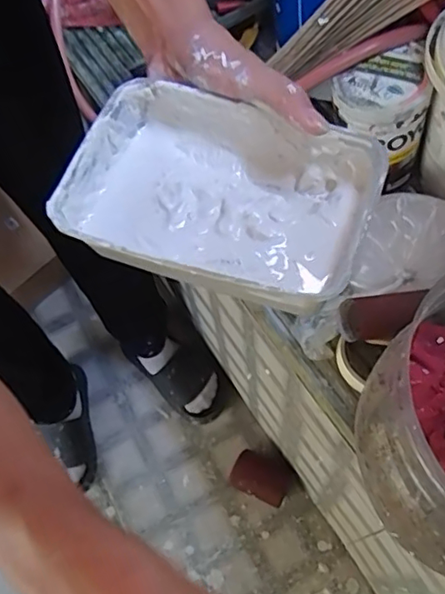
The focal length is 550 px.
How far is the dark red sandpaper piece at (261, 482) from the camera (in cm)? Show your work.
Endpoints: (235, 461), (290, 488)
True span ≈ 11.8 cm
Apparent span = sqrt((290 - 235)^2 + (488 - 461)^2) = 61 px
Depth = focal length * true span / apparent span = 550 * 11.8 / 61 = 106.4 cm
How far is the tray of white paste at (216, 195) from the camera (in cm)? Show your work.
Endpoints: (76, 152), (362, 237)
True span ≈ 17.4 cm
Apparent span = sqrt((362 - 76)^2 + (237 - 152)^2) = 298 px
Depth = focal length * true span / apparent span = 550 * 17.4 / 298 = 32.1 cm
